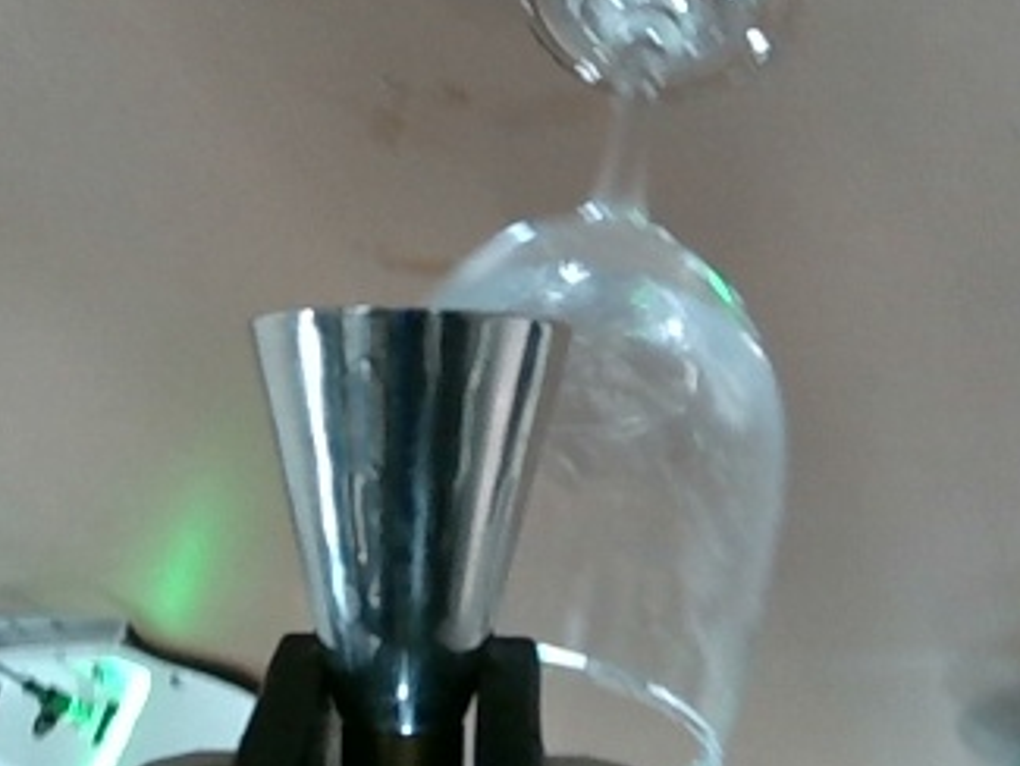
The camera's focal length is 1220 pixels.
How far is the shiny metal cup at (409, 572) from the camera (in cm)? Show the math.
Actual size ≈ 4.8 cm
Edge pixels: (409, 312), (409, 733)
Size in the image = 733 − 312 = 421 px
Distance = focal length × actual size ÷ size in the image = 1220 × 4.8 ÷ 421 = 13.9 cm
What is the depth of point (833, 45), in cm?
31.7
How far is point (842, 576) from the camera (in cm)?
52.9
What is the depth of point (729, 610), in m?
0.210
